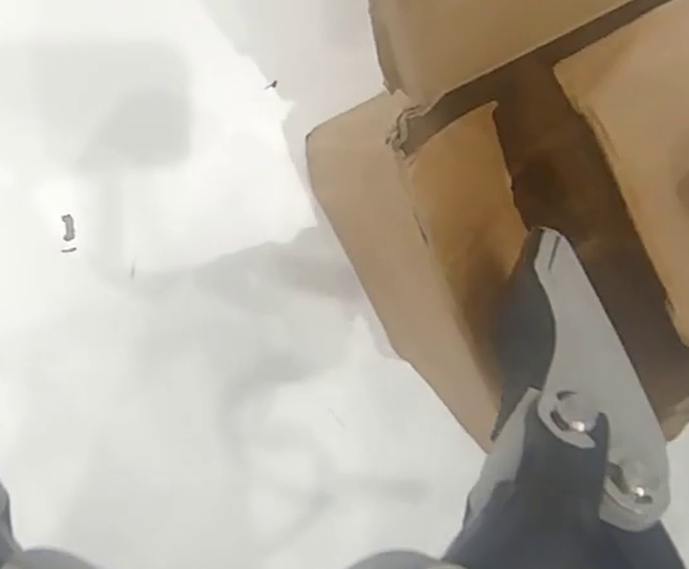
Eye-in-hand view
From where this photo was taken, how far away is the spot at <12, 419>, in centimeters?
18.8 cm
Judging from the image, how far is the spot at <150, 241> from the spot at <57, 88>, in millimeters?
55 mm
